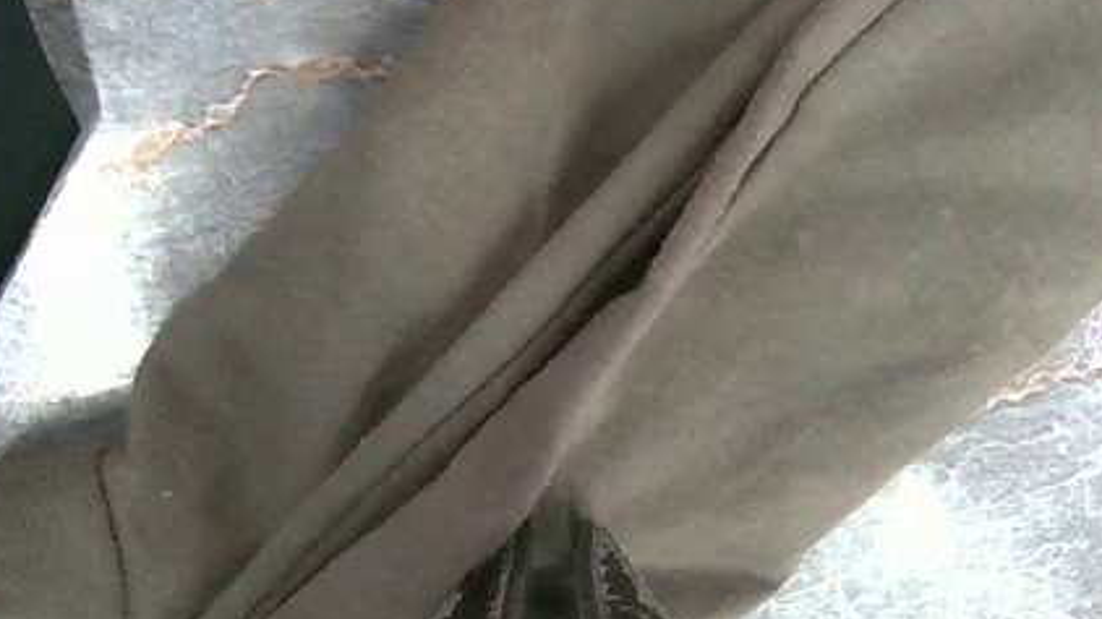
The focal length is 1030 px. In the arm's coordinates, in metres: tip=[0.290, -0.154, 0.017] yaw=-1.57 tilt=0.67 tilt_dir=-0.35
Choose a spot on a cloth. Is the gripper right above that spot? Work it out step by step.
Cloth: at (823, 95)
Going straight down, the gripper lands at: (551, 555)
Gap right in the picture ≈ 0.035 m
Gap up in the picture ≈ 0.064 m
Picture right, in the arm's axes = (cos(yaw), sin(yaw)) = (cos(-1.57), sin(-1.57)) = (0.001, -1.000)
Picture up, in the arm's axes = (-sin(yaw), cos(yaw)) = (1.000, 0.001)
Move = gap right × picture right + gap up × picture up = 0.035 × (0.001, -1.000) + 0.064 × (1.000, 0.001) = (0.064, -0.035) m
Goal = tip + move = (0.290, -0.154) + (0.064, -0.035) = (0.354, -0.189) m
Distance to move = √(0.064² + (-0.035)²) = 0.073 m
Lined up (within 0.02 m)? 0.073 ≥ 0.02, so no
